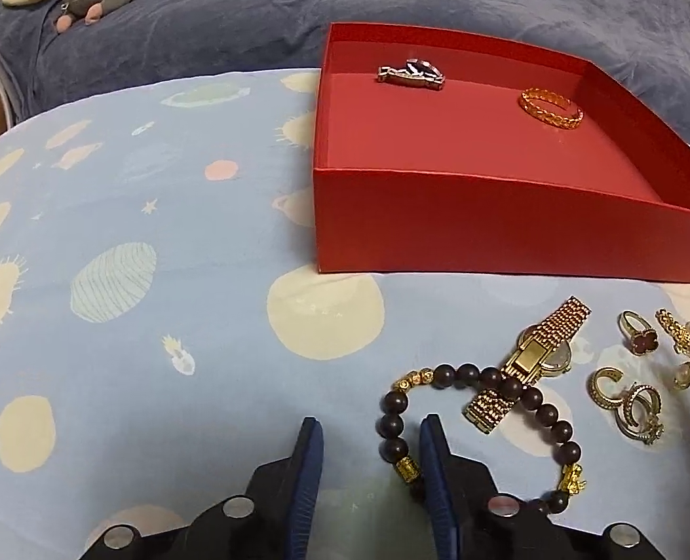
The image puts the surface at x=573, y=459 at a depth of 110 mm.
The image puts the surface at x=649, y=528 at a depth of 92 mm.
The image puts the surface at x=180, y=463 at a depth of 114 mm.
